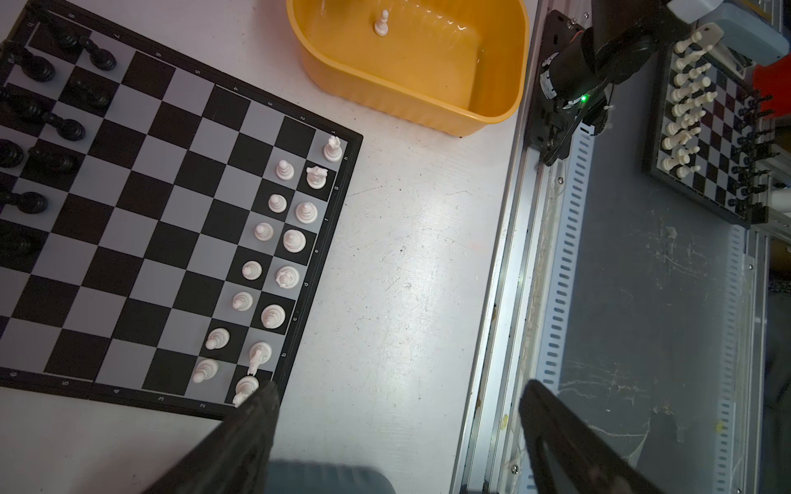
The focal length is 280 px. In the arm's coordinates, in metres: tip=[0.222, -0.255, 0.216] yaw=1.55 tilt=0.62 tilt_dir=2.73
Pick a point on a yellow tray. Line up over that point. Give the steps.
Yellow tray: pixel (441, 74)
Where the gripper would land: (341, 315)
Offset right in the image: about 0.115 m
Offset up in the image: about 0.270 m
Image right, in the arm's axes = (cos(yaw), sin(yaw)) = (cos(1.55), sin(1.55)) = (0.021, 1.000)
Image up, in the arm's axes = (-sin(yaw), cos(yaw)) = (-1.000, 0.021)
Move = offset right * image right + offset up * image up = 0.115 * (0.021, 1.000) + 0.270 * (-1.000, 0.021) = (-0.268, 0.121) m
Goal = tip + move = (0.222, -0.255) + (-0.268, 0.121) = (-0.046, -0.134) m
Length of the move = sqrt((-0.268)^2 + 0.121^2) = 0.294 m
Lined up to begin with (within 0.02 m)? 0.294 >= 0.02, so no
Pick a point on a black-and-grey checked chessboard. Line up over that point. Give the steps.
Black-and-grey checked chessboard: pixel (116, 299)
Where the gripper would land: (341, 315)
Offset right in the image: about -0.183 m
Offset up in the image: about 0.021 m
Image right, in the arm's axes = (cos(yaw), sin(yaw)) = (cos(1.55), sin(1.55)) = (0.021, 1.000)
Image up, in the arm's axes = (-sin(yaw), cos(yaw)) = (-1.000, 0.021)
Move = offset right * image right + offset up * image up = -0.183 * (0.021, 1.000) + 0.021 * (-1.000, 0.021) = (-0.025, -0.183) m
Goal = tip + move = (0.222, -0.255) + (-0.025, -0.183) = (0.197, -0.438) m
Length of the move = sqrt((-0.025)^2 + (-0.183)^2) = 0.185 m
Lined up to begin with (within 0.02 m)? 0.185 >= 0.02, so no
